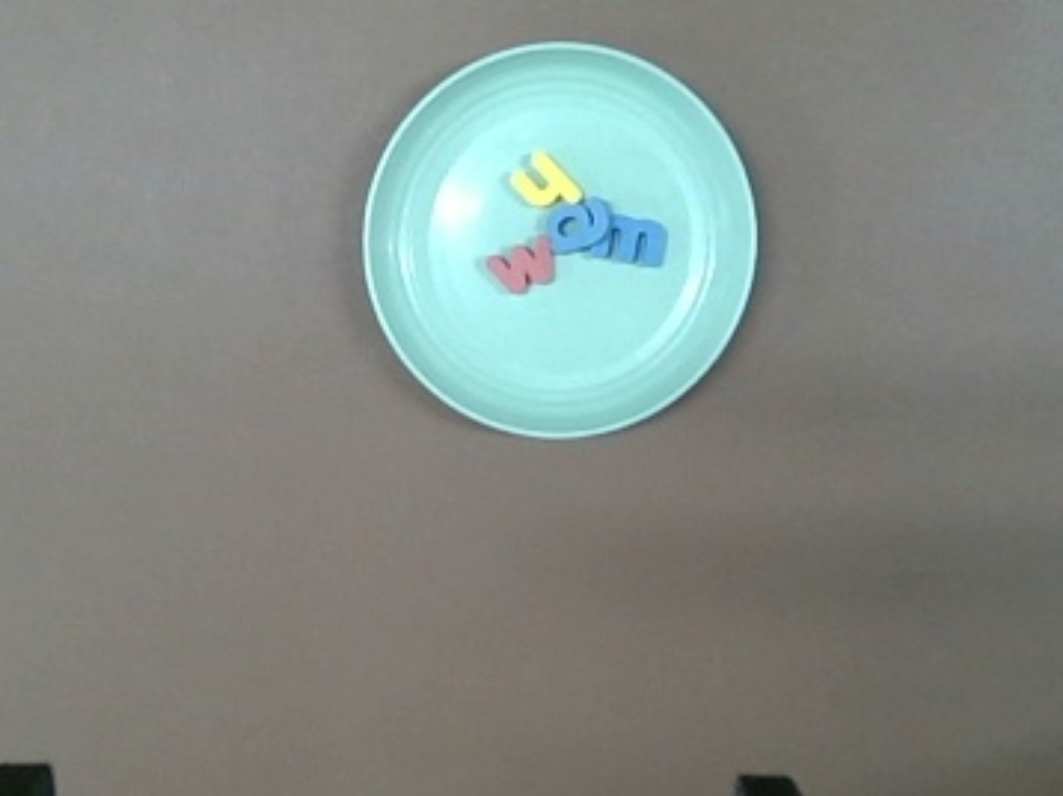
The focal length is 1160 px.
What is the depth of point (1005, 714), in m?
0.635
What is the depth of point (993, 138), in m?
0.597
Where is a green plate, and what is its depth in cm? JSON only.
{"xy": [583, 354], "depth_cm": 61.0}
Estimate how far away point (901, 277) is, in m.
0.607
